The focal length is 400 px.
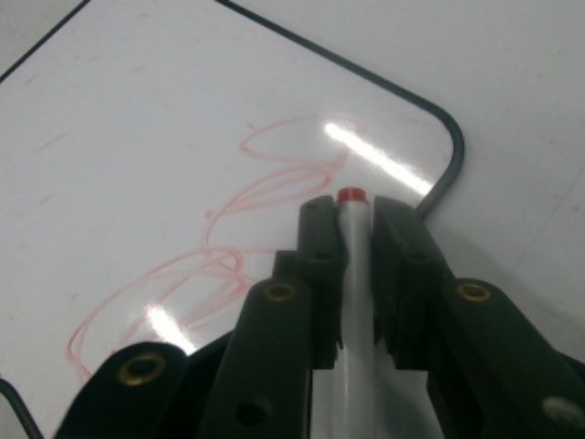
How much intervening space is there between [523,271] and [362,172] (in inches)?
2.31

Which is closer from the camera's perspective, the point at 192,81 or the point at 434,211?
the point at 434,211

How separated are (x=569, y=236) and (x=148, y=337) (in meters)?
0.135

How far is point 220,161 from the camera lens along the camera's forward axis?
0.508 ft

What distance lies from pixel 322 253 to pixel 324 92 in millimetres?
93

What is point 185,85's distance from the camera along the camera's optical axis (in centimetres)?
17.7

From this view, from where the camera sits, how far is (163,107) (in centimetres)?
17.5

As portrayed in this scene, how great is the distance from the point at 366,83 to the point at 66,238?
131mm

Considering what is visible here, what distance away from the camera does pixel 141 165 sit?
16.5 cm

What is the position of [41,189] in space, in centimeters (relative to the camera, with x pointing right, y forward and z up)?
(-10.6, 17.5, 1.3)

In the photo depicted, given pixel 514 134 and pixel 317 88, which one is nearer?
pixel 514 134

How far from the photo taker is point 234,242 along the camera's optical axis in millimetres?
139

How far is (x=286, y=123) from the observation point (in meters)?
0.153

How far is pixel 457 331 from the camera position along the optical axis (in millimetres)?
61

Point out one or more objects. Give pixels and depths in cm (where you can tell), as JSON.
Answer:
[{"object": "white marker", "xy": [351, 275]}, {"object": "board", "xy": [119, 138], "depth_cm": 17.5}]

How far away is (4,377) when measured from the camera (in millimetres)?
143

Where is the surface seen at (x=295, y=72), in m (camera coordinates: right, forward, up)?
(0.001, 0.163, 0.060)

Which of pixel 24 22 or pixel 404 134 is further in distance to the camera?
pixel 24 22
